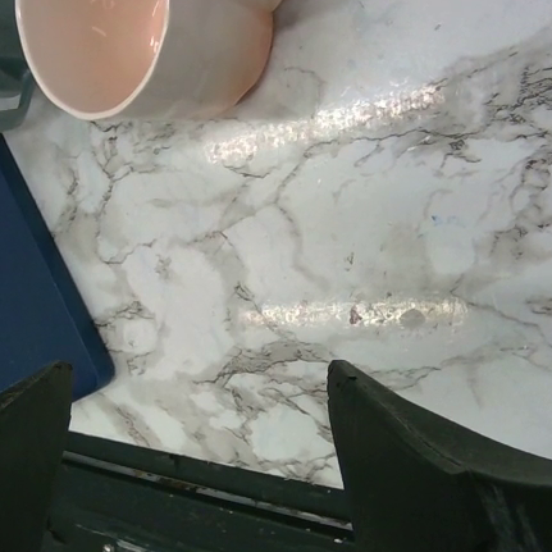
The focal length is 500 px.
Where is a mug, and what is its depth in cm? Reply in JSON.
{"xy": [108, 56], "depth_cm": 24.8}
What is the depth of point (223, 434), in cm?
34.4
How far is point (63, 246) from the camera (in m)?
0.384
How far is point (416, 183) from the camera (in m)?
0.231
